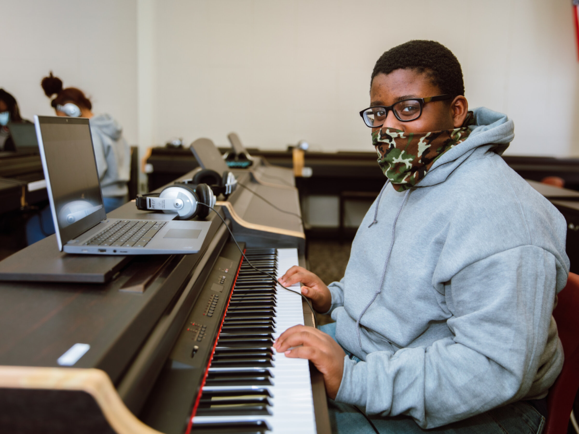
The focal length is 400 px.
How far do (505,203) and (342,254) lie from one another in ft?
10.3

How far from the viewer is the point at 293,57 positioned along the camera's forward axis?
412cm

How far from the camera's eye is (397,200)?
1044 mm

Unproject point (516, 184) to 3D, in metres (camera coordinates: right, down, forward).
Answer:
(0.45, -0.06, 0.78)

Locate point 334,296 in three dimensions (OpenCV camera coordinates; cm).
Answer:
(14, 24, 121)

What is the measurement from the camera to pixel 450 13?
4039 millimetres

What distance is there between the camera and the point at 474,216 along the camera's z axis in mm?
738

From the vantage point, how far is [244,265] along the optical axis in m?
1.29

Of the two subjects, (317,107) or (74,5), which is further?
(317,107)

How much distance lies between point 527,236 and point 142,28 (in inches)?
166

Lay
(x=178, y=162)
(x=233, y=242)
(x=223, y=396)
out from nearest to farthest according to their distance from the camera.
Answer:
(x=223, y=396)
(x=233, y=242)
(x=178, y=162)

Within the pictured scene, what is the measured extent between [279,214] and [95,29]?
228 cm

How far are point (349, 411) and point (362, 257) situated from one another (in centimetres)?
38

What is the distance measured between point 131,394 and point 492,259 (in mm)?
598

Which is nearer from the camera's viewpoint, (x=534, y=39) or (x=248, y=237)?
(x=248, y=237)

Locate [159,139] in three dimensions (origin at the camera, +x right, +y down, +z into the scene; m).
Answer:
(-1.39, -0.83, 4.23)

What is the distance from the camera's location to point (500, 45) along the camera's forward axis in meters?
4.09

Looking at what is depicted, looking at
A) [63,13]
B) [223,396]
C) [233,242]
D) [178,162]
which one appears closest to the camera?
[223,396]

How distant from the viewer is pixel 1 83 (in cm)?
176

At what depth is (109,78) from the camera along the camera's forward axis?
3.27 metres

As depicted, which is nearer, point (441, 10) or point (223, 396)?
point (223, 396)

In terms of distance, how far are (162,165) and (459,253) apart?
3310 mm

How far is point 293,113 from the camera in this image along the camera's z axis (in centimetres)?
423
